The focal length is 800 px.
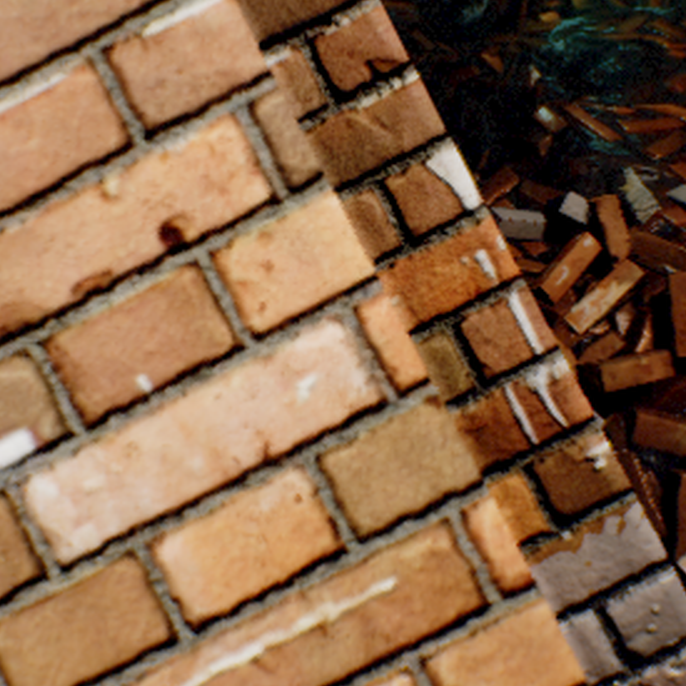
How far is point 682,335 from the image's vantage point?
2727mm

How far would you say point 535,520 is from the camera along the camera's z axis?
97 cm

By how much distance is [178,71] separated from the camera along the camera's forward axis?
2.06ft

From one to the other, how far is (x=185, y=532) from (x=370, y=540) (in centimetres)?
15

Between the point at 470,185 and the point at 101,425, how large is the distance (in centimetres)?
50

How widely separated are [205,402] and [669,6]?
16.0ft

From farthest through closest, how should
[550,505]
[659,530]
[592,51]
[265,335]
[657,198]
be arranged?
[592,51] → [657,198] → [659,530] → [550,505] → [265,335]

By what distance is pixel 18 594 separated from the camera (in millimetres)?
680

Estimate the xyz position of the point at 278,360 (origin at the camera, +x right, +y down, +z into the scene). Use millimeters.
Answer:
(-54, 11, 657)

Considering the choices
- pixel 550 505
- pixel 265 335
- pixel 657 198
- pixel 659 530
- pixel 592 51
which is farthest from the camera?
pixel 592 51

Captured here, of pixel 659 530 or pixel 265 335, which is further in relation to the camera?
pixel 659 530

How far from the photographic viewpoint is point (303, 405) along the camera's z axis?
66cm

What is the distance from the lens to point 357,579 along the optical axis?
0.68 m

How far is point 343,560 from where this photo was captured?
2.23ft

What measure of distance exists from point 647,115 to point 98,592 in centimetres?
355

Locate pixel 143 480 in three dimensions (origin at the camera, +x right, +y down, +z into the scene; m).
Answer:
(-0.16, 0.11, 0.67)

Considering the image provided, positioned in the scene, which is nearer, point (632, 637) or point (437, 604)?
point (437, 604)

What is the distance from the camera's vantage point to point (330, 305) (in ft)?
2.14

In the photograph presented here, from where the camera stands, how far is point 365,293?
0.65 m

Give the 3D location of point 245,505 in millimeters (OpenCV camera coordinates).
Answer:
(-80, 129, 672)

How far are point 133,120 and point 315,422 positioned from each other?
0.29 metres

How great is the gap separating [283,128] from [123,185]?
5.5 inches
